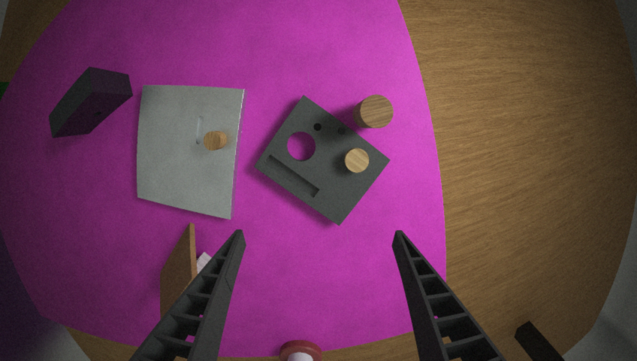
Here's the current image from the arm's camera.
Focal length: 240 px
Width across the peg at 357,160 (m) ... 0.031 metres
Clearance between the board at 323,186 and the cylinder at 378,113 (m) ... 0.011 metres
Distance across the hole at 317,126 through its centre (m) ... 0.011 metres
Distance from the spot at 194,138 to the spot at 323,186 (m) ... 0.200 metres
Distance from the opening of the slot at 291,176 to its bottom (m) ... 0.007 metres
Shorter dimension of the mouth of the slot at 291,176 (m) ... 0.015 metres
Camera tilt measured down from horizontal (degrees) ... 78°
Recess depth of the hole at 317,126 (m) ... 0.010 metres
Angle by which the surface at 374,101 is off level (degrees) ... 0°
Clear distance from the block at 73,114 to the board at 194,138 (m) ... 0.037 metres
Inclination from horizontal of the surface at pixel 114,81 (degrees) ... 90°
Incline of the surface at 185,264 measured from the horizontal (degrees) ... 57°
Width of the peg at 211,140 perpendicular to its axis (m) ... 0.026 metres
